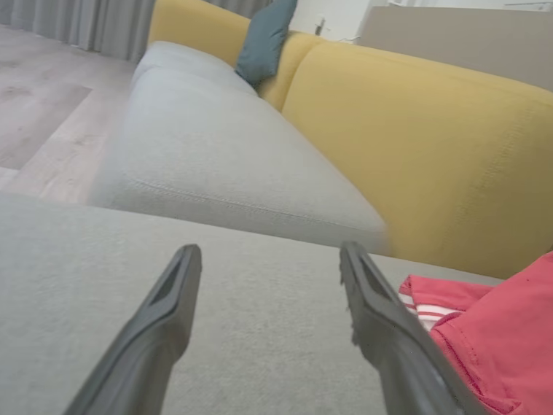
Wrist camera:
Point (87, 263) sits deeper in the scene than point (24, 337), by 7.7 cm.
In this photo, of point (380, 317) and point (257, 6), the more distant one is point (257, 6).
The photo places point (119, 27) at a depth of 315.5 cm.
From the viewpoint of this photo, point (333, 160) is 108.9 cm away.
